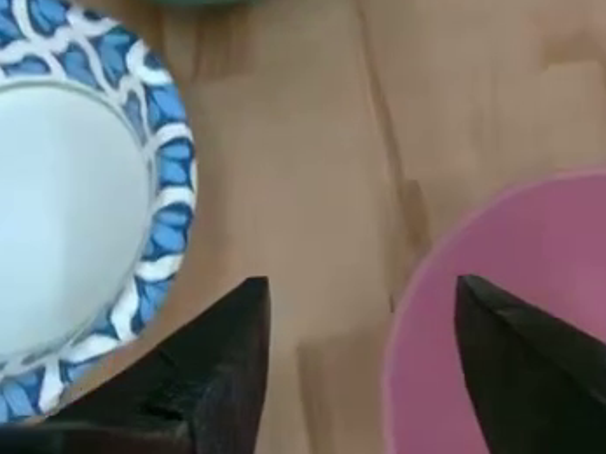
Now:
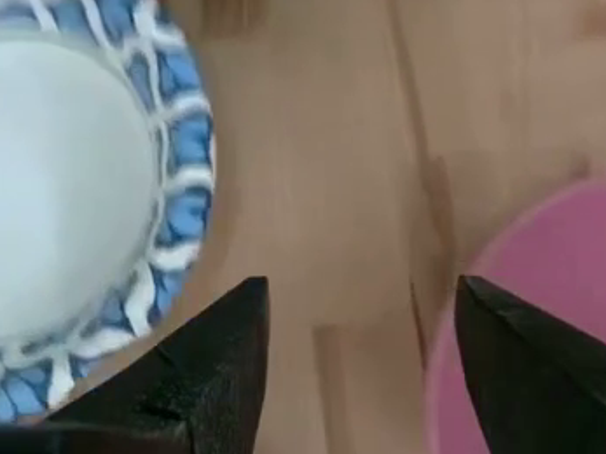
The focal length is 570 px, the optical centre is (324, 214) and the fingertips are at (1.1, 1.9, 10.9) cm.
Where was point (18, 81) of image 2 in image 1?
[32, 123]
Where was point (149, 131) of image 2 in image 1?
[143, 163]
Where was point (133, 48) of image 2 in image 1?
[127, 87]
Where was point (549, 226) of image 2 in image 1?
[502, 219]
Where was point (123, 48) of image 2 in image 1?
[119, 88]
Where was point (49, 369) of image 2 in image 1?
[42, 374]
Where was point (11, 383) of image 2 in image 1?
[8, 387]
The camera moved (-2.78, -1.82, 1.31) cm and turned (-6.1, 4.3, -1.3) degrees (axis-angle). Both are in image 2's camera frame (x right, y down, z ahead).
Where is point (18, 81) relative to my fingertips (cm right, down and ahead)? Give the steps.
Match in image 1: (32, 123)
Lens distortion: small
Corrected for the turn = (32, 123) rotated by (6.1, -4.3, 1.3) degrees = (-29, 46)
Parallax in x = -29 - 18 = -47 px
Pixels from centre = -29 - 324 = -353 px
Depth = (focal length * move right - pixels from centre * move ahead) / parallax = (570 * (-2.78) - (-353) * 1.31) / (-47) = (-1584.6 - (-462.43)) / (-47) = -1122.17 / (-47) = 23.9 cm
Right of the camera = (x - centre x) * depth / focal length = (18 - 324) * 23.9 / 570 = -12.8 cm
Down from the camera = (y - centre y) * depth / focal length = (81 - 214) * 23.9 / 570 = -5.6 cm
Offset = (right, down, depth) - fingertips = (-12.8, -5.6, 23.9) - (1.1, 1.9, 10.9) = (-13.9, -7.5, 13.0) cm
Between the fingers? no
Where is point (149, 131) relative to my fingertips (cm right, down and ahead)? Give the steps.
Match in image 1: (143, 163)
Lens distortion: small
Corrected for the turn = (143, 163) rotated by (6.1, -4.3, 1.3) degrees = (93, 94)
Parallax in x = 93 - 149 = -56 px
Pixels from centre = 93 - 324 = -231 px
Depth = (focal length * move right - pixels from centre * move ahead) / parallax = (570 * (-2.78) - (-231) * 1.31) / (-56) = (-1584.6 - (-302.61)) / (-56) = -1281.99 / (-56) = 22.9 cm
Right of the camera = (x - centre x) * depth / focal length = (149 - 324) * 22.9 / 570 = -7.0 cm
Down from the camera = (y - centre y) * depth / focal length = (131 - 214) * 22.9 / 570 = -3.3 cm
Offset = (right, down, depth) - fingertips = (-7.0, -3.3, 22.9) - (1.1, 1.9, 10.9) = (-8.1, -5.2, 12.0) cm
Between the fingers? no
